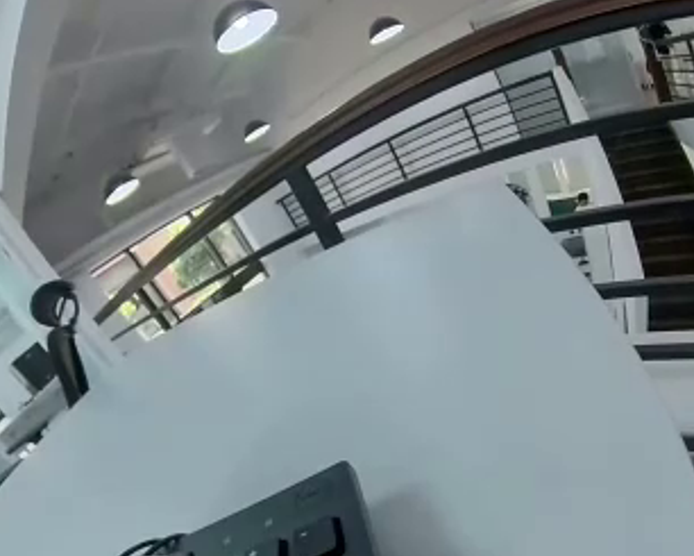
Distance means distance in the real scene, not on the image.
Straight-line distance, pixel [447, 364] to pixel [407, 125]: 6.47 meters.
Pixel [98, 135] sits 3.95 meters from the camera.
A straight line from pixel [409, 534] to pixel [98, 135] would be 5.43 meters long.
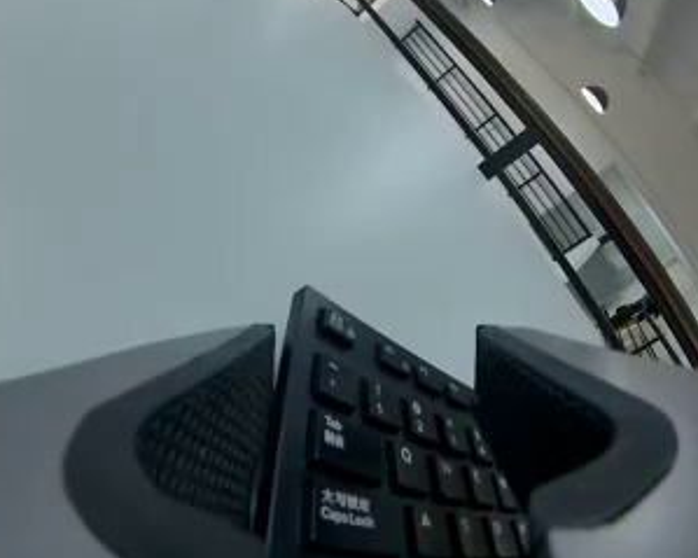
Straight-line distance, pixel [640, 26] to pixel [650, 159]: 2.26 meters.
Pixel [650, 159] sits 4.39 meters from the camera.
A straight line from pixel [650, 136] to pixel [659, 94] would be 0.71 meters long.
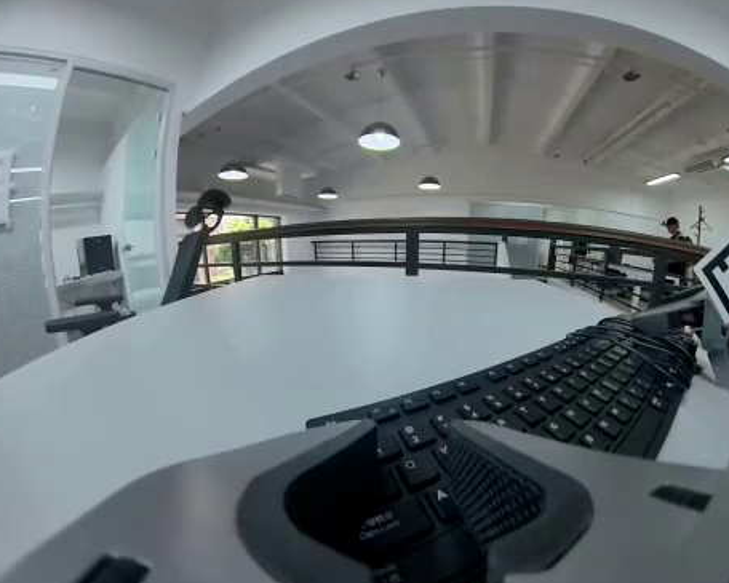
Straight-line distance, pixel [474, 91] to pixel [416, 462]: 4.93 meters.
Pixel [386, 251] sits 6.96 meters from the camera.
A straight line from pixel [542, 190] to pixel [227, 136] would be 7.04 meters long.
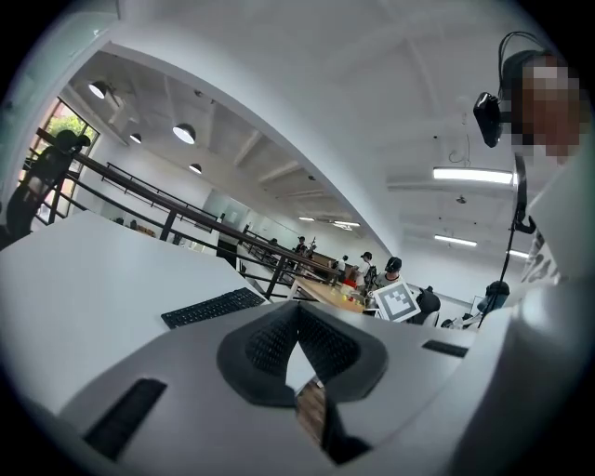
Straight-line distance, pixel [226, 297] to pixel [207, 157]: 6.57 meters.
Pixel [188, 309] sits 0.32 meters from the camera.
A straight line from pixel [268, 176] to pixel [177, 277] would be 5.67 meters long.
